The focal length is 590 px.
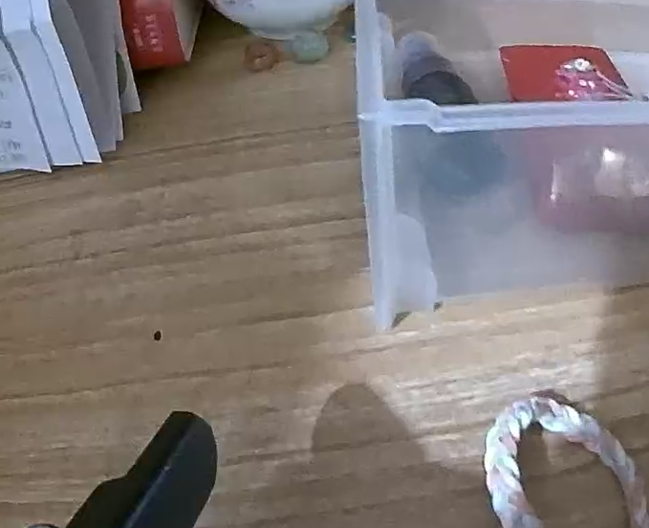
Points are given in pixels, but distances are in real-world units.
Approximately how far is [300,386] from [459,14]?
0.616ft

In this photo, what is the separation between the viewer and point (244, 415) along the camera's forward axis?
0.16m

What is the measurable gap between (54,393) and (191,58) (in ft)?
0.62

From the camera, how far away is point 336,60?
10.86 inches

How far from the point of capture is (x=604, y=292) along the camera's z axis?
0.571ft

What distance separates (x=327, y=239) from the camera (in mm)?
202

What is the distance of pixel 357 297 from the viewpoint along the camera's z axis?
0.18 meters

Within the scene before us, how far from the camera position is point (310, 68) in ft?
0.90

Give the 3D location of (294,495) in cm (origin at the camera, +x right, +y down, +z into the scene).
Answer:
(-0.9, 6.0, 14.6)

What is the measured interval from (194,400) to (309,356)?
0.121 ft

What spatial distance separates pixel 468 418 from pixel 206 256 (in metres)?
0.10

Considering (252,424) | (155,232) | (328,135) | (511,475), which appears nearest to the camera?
(511,475)

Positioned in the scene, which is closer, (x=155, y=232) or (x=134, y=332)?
(x=134, y=332)

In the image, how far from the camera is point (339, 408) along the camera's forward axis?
162 millimetres

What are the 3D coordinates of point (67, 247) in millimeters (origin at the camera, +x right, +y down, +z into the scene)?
(-101, -6, 215)

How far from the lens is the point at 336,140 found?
0.24 metres

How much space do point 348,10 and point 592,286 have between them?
177 millimetres

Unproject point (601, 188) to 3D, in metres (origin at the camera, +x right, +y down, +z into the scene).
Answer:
(0.068, -0.019, 0.135)

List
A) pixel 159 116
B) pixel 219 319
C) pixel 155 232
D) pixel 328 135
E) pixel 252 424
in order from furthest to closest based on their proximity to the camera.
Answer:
1. pixel 159 116
2. pixel 328 135
3. pixel 155 232
4. pixel 219 319
5. pixel 252 424

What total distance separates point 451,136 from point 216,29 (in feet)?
0.76

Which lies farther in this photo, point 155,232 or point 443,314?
point 155,232

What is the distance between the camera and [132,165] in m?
0.24

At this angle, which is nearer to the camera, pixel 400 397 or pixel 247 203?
pixel 400 397
